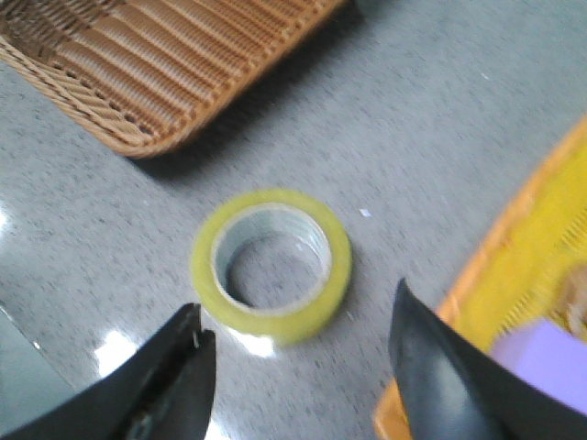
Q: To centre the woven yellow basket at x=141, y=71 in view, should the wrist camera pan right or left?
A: left
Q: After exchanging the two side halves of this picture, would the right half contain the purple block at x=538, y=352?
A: no
